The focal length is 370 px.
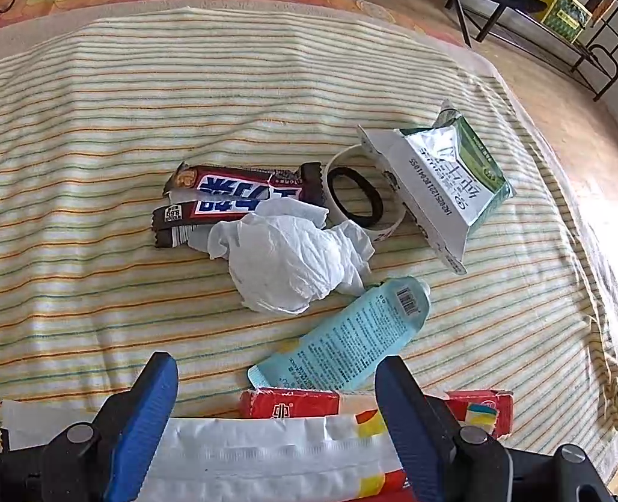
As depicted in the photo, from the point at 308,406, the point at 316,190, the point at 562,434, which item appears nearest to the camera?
the point at 308,406

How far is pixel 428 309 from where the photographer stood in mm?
189

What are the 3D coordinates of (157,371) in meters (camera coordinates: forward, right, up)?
(0.098, -0.044, -0.035)

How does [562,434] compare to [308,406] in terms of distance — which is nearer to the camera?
[308,406]

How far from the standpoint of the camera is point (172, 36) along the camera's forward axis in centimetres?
23.6

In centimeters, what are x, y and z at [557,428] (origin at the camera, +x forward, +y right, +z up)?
(20.9, 19.1, -12.9)

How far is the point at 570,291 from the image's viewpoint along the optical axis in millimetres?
277

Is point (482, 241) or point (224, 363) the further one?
point (482, 241)

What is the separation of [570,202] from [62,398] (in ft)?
1.647

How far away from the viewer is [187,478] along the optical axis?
104 mm

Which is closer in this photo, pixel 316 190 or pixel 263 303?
pixel 263 303

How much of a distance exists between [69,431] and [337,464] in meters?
0.093

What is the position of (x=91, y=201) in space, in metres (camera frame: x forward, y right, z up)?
(0.164, -0.110, 0.027)

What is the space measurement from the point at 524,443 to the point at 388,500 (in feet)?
0.418

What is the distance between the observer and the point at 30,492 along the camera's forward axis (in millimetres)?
50

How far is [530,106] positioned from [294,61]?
1.418 m

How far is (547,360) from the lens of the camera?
228 mm

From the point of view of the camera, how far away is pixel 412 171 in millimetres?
196

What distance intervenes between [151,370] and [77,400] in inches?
2.52

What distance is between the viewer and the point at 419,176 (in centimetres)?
19.6

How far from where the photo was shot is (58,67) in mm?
188

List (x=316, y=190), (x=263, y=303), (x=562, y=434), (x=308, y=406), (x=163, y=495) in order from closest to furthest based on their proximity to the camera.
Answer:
(x=163, y=495)
(x=308, y=406)
(x=263, y=303)
(x=316, y=190)
(x=562, y=434)

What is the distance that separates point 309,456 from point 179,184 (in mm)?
134
